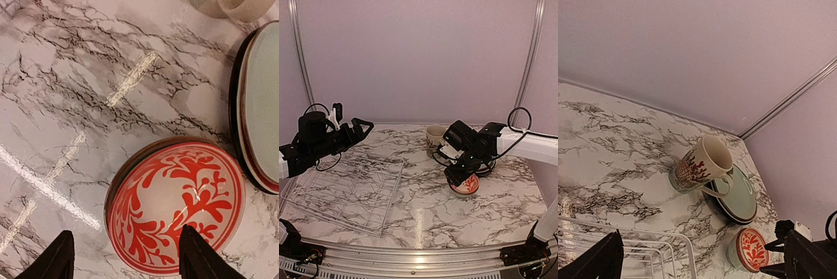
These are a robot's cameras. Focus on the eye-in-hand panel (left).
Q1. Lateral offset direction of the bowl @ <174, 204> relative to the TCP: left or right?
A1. Right

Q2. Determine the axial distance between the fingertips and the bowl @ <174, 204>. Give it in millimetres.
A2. 74 millimeters

